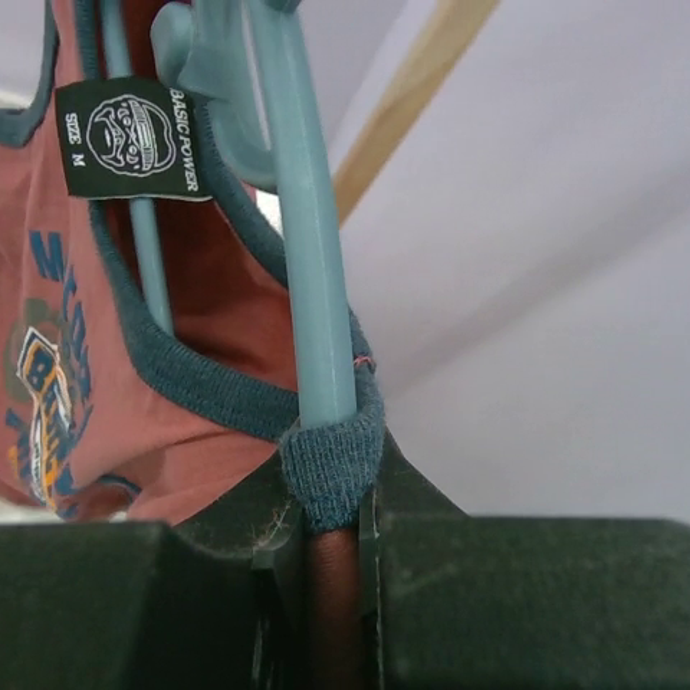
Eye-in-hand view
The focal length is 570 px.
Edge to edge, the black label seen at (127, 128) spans 1.5 in.
